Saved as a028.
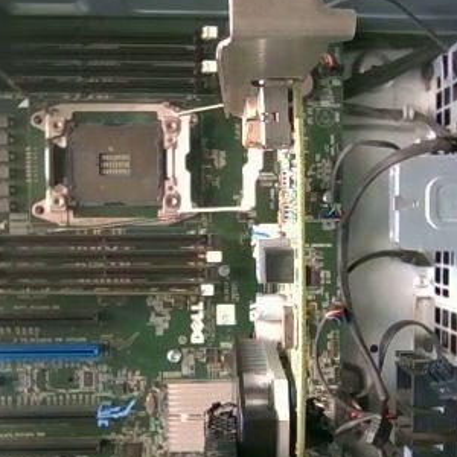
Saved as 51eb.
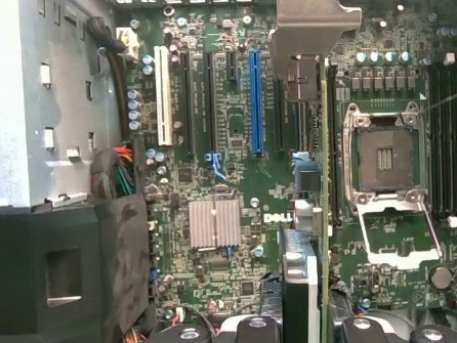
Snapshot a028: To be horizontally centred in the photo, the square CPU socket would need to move right.
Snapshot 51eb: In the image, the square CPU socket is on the right.
